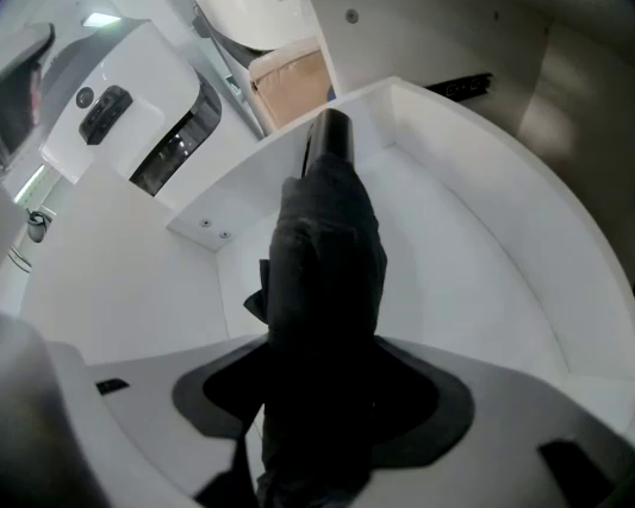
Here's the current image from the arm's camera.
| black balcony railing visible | No. |
| the surface at (174,252) camera range | 16.4 cm. |
| umbrella in view | Yes. |
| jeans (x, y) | Not in frame. |
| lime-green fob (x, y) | Lime-green fob not visible. |
| the surface at (385,143) camera distance | 18.7 cm. |
